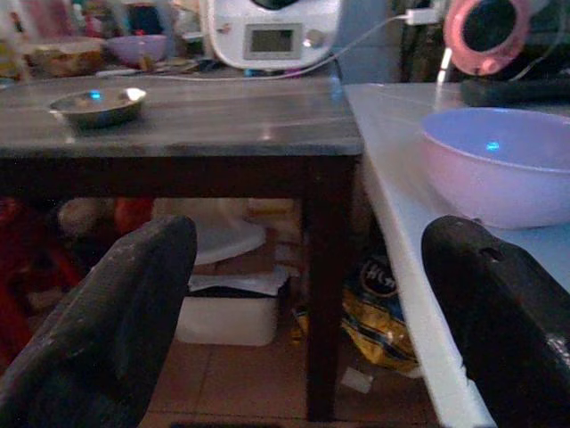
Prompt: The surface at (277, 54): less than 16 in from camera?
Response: No.

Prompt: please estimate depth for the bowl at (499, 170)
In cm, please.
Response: 23.6 cm.

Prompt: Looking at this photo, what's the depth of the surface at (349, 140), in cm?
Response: 45.0 cm.

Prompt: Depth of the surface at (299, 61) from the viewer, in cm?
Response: 74.8 cm.

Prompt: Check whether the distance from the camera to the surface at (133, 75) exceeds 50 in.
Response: No.

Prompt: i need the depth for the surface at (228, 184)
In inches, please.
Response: 19.3 in.

